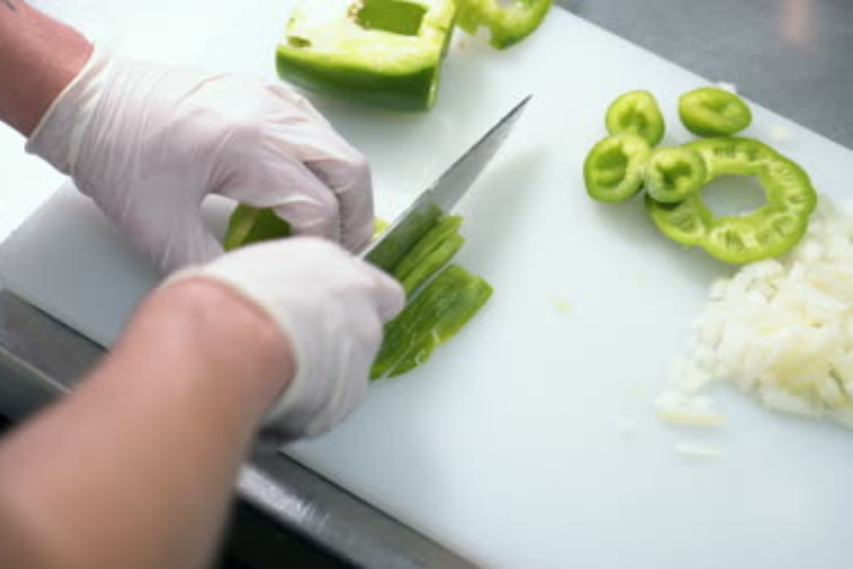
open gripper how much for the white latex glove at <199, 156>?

3.8 in

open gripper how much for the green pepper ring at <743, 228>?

3.3 in

